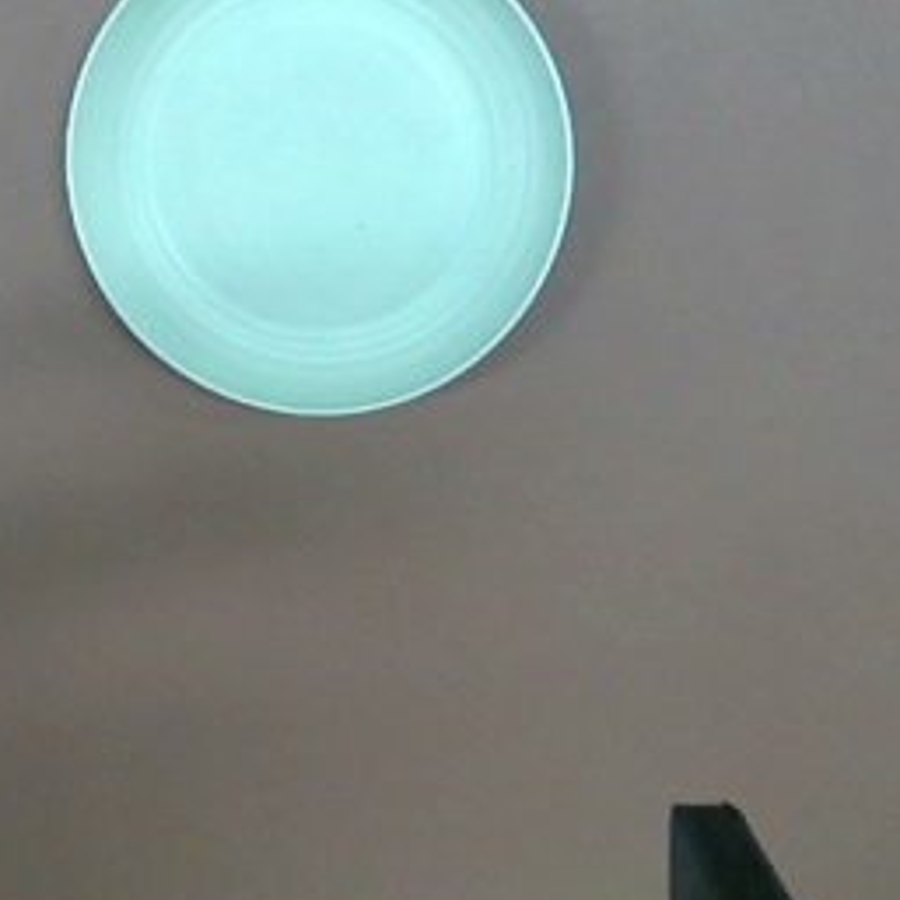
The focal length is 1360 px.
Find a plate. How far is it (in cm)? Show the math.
Position in the image: (320, 131)
Edge pixels: (68, 161), (572, 161)
Size in pixels = 572 - 68 = 504 px
Physical size ≈ 22.5 cm
Distance from the camera = focal length × physical size / size in pixels = 1360 × 22.5 / 504 = 60.7 cm
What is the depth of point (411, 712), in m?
0.672
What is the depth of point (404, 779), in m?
0.680
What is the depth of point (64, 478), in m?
0.653
